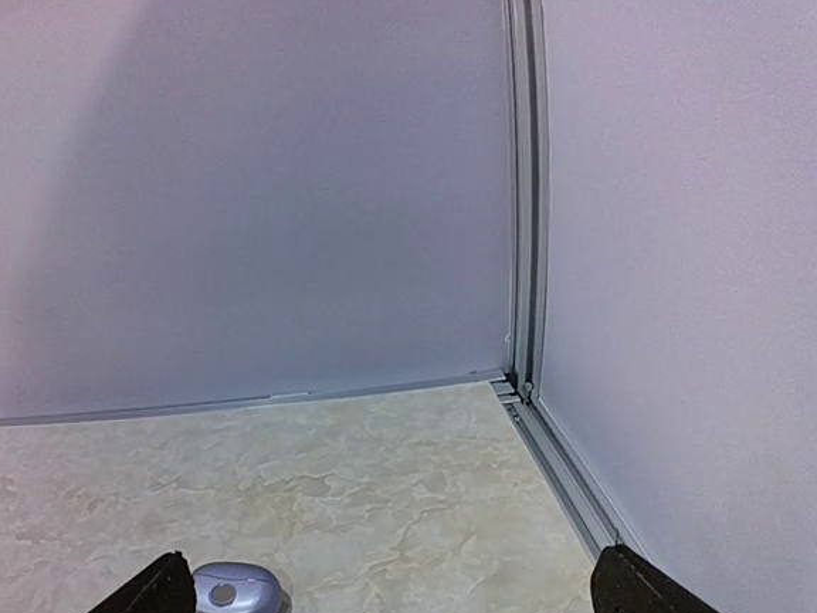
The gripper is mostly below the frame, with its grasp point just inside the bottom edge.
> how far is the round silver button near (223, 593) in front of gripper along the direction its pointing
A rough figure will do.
about 4 inches
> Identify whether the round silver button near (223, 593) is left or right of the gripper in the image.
left
